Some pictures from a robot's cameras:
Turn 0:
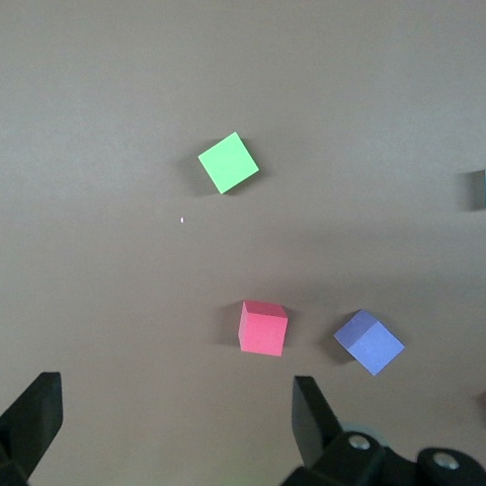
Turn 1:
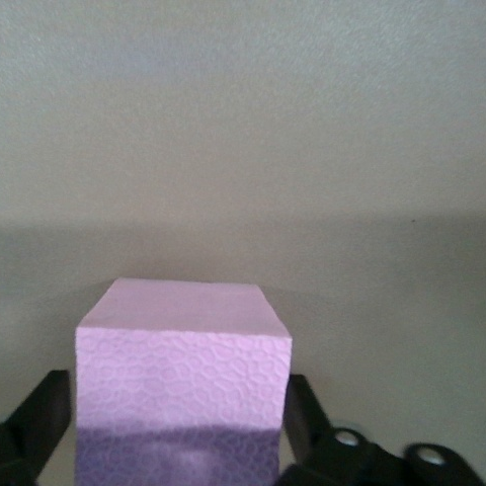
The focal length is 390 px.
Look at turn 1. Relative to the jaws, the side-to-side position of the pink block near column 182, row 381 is 0.5 cm to the right.
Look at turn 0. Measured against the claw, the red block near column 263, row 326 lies right.
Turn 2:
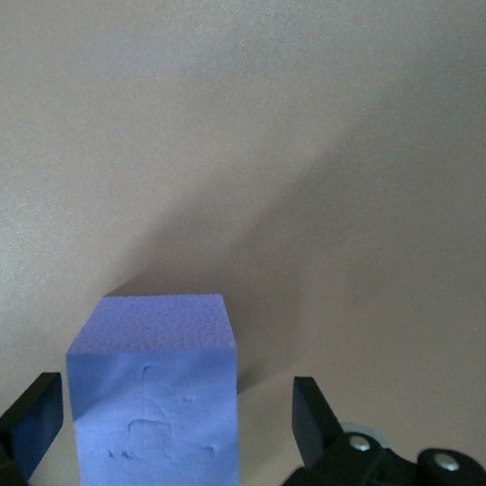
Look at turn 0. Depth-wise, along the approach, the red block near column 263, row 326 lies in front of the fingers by 39.8 cm.
